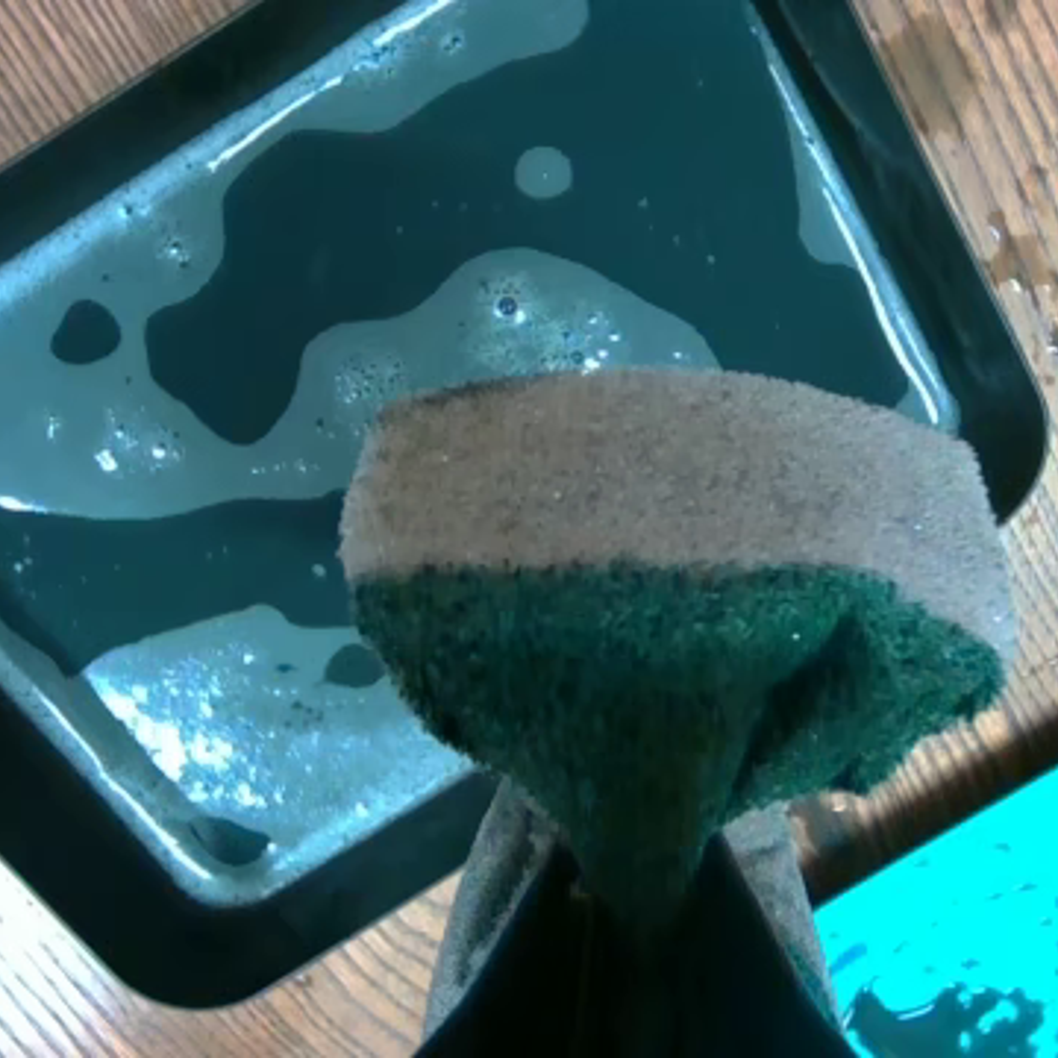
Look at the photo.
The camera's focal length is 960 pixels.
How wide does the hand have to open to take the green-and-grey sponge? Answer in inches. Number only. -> 1.9
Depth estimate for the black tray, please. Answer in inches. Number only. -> 10.5
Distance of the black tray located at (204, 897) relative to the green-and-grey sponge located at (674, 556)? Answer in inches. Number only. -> 9.9
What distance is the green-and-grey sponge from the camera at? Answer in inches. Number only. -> 2.8
